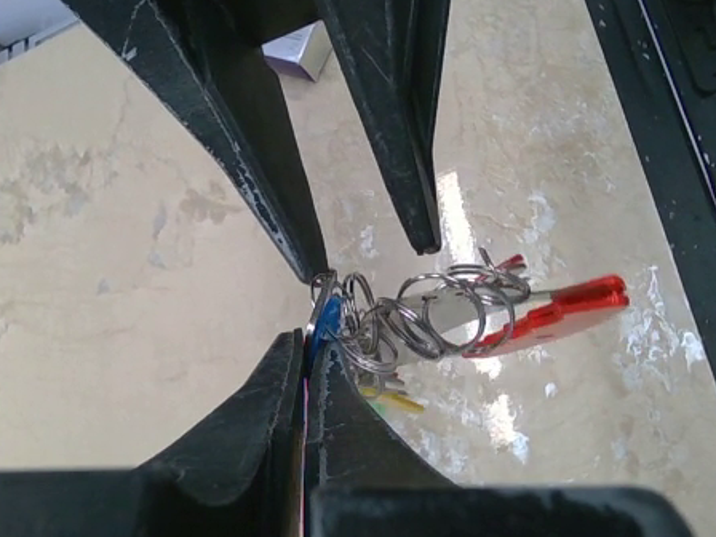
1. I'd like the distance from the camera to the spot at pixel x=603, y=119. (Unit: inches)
19 inches
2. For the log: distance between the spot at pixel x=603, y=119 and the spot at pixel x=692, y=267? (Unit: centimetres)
13 centimetres
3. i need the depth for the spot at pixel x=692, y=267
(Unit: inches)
18 inches
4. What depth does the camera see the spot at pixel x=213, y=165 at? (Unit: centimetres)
62 centimetres
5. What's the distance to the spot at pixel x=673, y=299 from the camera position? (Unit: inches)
18 inches
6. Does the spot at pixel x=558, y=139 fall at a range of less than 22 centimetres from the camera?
nope
